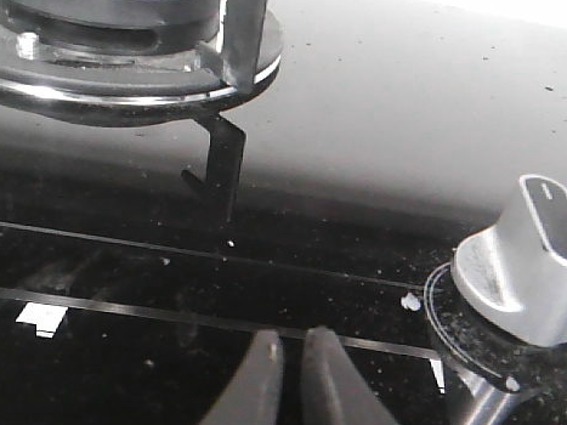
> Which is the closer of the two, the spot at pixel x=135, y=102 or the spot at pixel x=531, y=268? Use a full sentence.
The nearer to the camera, of the spot at pixel x=135, y=102 and the spot at pixel x=531, y=268, is the spot at pixel x=531, y=268.
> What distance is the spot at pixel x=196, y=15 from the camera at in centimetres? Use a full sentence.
The z-distance from the camera to the spot at pixel x=196, y=15 is 28.0 cm.
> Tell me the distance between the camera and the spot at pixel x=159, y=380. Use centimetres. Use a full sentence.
From the lens, the spot at pixel x=159, y=380 is about 14.9 cm away.
